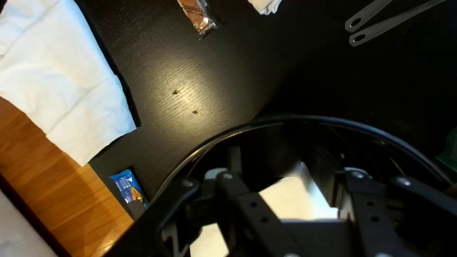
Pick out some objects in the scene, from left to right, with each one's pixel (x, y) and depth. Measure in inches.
white cloth: [18, 238], 56.0 in
white cloth: [53, 69], 18.6 in
blue snack packet: [127, 185], 21.0 in
brown snack packet: [196, 11], 16.3 in
metal utensil: [358, 38], 16.4 in
metal utensil: [359, 19], 16.1 in

